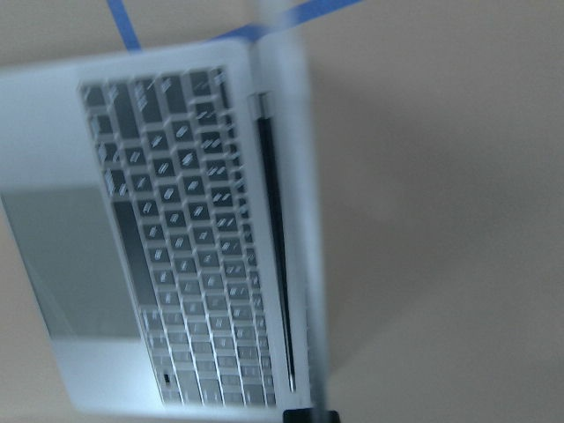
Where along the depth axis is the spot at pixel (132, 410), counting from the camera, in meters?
0.344 m
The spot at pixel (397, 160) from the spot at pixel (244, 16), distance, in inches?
5.1 in
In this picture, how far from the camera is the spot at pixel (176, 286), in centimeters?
28.3 cm
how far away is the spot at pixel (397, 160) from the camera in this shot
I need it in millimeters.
264 mm
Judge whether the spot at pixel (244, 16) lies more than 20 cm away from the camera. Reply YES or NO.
YES
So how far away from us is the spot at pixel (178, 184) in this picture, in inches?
10.1 in
